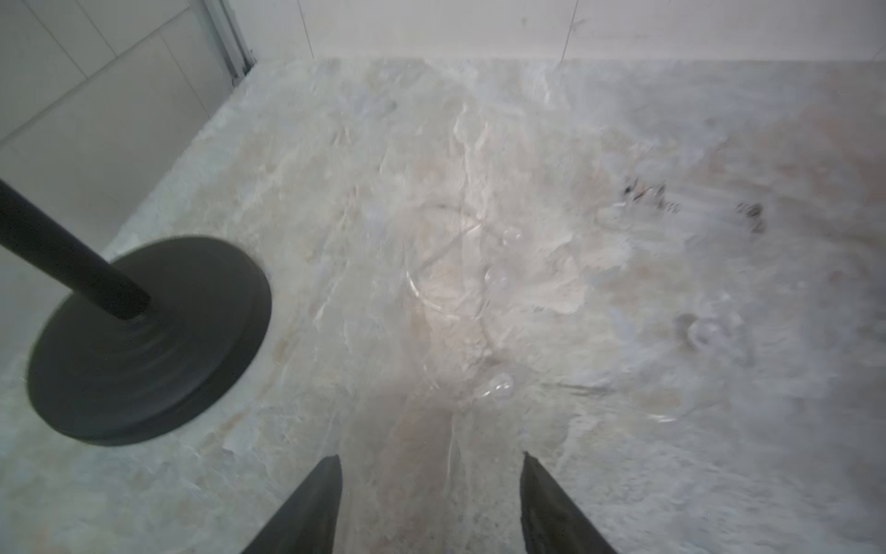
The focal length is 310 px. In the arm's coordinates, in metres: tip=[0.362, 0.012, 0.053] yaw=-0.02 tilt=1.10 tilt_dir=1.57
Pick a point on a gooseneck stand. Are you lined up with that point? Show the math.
Gooseneck stand: at (143, 340)
Where the gripper would land if lowered straight down: (434, 484)
Error right in the picture ≈ -0.150 m
Error up in the picture ≈ 0.060 m
Picture right, in the arm's axes = (cos(yaw), sin(yaw)) = (cos(-0.02), sin(-0.02)) = (1.000, -0.020)
Picture up, in the arm's axes = (-sin(yaw), cos(yaw)) = (0.020, 1.000)
Move = error right × picture right + error up × picture up = -0.150 × (1.000, -0.020) + 0.060 × (0.020, 1.000) = (-0.149, 0.063) m
New position = tip + move = (0.362, 0.012) + (-0.149, 0.063) = (0.213, 0.075) m
Length of the move = √((-0.149)² + 0.063²) = 0.162 m
Lined up (within 0.02 m)? 0.162 ≥ 0.02, so no
